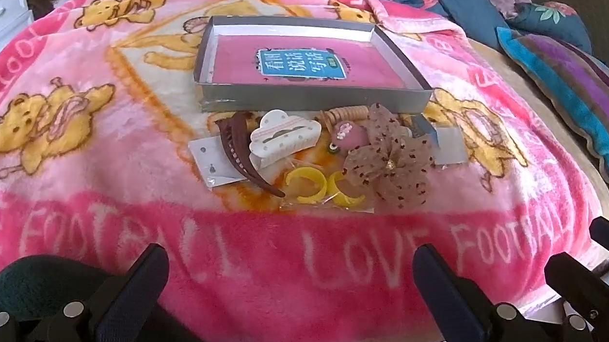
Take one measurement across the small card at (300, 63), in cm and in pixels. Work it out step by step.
Actual size: about 12.7 cm
Edge pixels: (258, 61), (342, 65)
Apparent size = sqrt((342 - 258)^2 + (65 - 61)^2) = 84 px
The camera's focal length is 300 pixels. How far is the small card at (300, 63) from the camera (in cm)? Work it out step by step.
Distance from the camera = focal length * actual size / apparent size = 300 * 12.7 / 84 = 45.4 cm
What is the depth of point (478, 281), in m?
0.24
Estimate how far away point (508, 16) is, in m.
0.69
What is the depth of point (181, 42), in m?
0.45
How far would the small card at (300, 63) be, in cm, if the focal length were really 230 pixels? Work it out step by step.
Distance from the camera = focal length * actual size / apparent size = 230 * 12.7 / 84 = 34.8 cm
